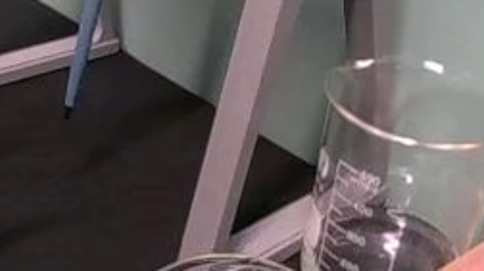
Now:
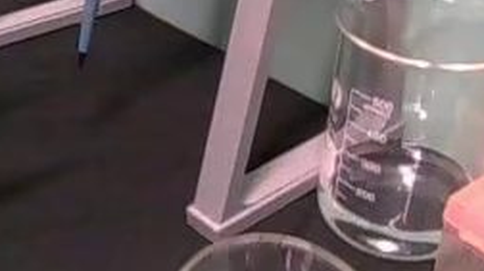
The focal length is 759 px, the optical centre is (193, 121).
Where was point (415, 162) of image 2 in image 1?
[399, 229]
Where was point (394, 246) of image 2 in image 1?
out of view
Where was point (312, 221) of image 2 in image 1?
out of view
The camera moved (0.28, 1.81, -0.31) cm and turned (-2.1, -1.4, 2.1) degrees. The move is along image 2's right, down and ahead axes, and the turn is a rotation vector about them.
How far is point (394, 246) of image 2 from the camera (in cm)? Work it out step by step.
Same point in image 1: out of view, so can't triangulate
Depth ≈ 38.9 cm
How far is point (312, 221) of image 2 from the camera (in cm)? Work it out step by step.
Same point in image 1: out of view, so can't triangulate
Depth ≈ 42.0 cm
